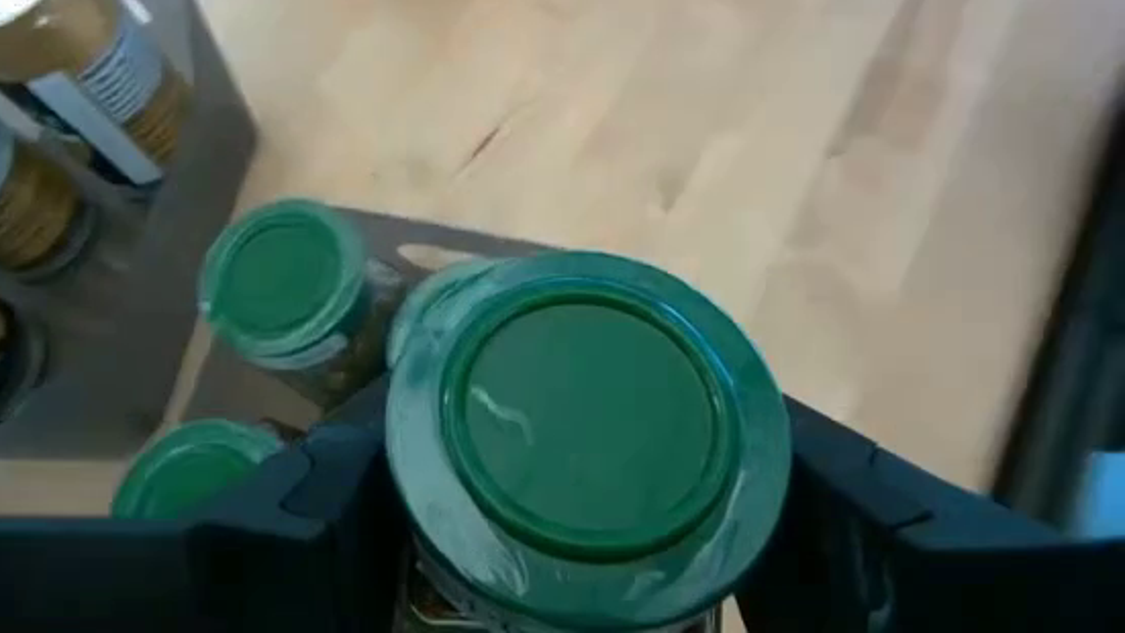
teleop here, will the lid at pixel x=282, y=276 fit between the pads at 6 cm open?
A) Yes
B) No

A

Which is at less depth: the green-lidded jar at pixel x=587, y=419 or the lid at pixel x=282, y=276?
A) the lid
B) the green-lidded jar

B

